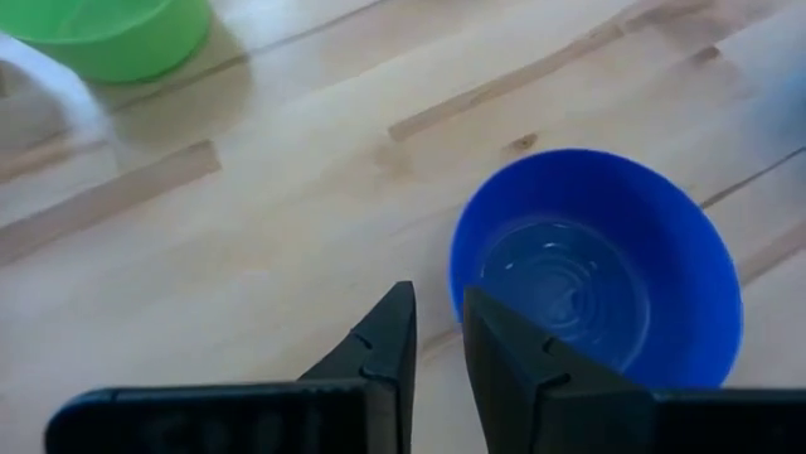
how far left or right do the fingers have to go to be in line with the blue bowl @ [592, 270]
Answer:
right by 86 millimetres
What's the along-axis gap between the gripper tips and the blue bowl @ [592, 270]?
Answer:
95 millimetres
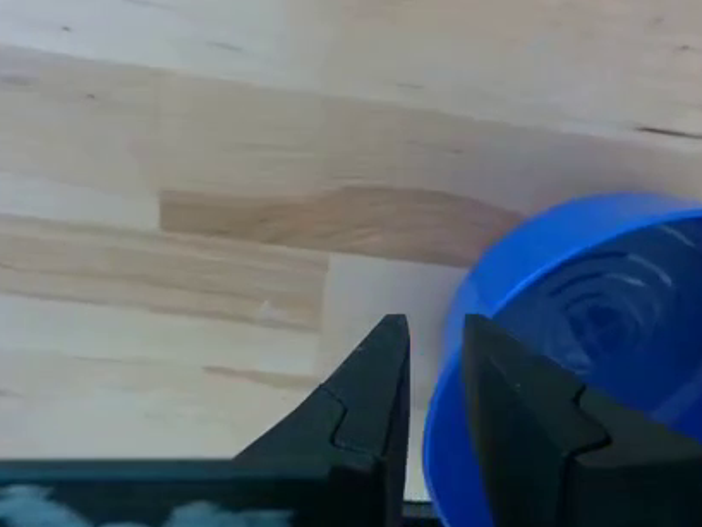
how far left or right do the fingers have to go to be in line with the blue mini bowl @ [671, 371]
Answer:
right by 82 millimetres
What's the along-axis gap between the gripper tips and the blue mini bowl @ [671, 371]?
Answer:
64 millimetres
